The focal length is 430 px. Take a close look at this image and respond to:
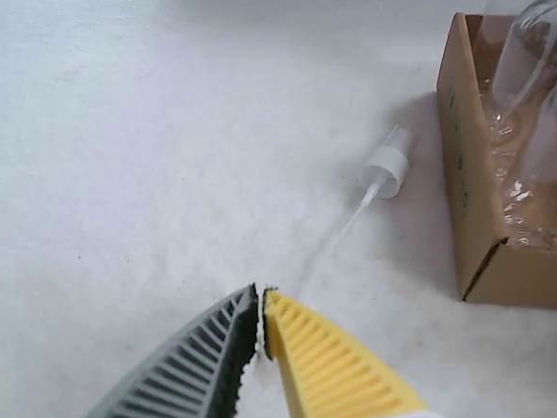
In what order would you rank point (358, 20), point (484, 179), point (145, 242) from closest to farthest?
1. point (484, 179)
2. point (145, 242)
3. point (358, 20)

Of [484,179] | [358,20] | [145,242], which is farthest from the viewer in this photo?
[358,20]

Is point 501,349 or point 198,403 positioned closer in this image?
point 198,403

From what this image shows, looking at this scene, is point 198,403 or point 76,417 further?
point 76,417

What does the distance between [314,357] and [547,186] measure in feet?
0.588

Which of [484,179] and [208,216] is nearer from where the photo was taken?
[484,179]

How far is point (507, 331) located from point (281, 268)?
10.5cm

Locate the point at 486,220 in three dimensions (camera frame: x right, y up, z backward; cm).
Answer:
(8.0, -0.5, -16.5)

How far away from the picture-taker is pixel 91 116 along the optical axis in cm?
30.1

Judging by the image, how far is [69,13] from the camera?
0.394m

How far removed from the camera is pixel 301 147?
26.5cm

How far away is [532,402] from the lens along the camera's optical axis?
168mm

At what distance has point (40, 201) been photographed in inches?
10.12

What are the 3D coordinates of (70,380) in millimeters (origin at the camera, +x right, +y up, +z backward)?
(-92, -76, -193)

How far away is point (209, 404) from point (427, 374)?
122 millimetres

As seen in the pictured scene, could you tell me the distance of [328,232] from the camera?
0.740 ft

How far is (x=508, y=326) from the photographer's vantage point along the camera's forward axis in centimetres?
18.7

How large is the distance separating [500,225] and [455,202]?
0.056 meters

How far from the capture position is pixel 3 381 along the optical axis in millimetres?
195

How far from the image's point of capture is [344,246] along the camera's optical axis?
0.220 meters

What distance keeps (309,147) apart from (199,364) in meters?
0.183

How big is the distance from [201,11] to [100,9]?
0.310 ft

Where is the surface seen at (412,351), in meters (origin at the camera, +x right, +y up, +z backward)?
(0.058, -0.062, -0.185)
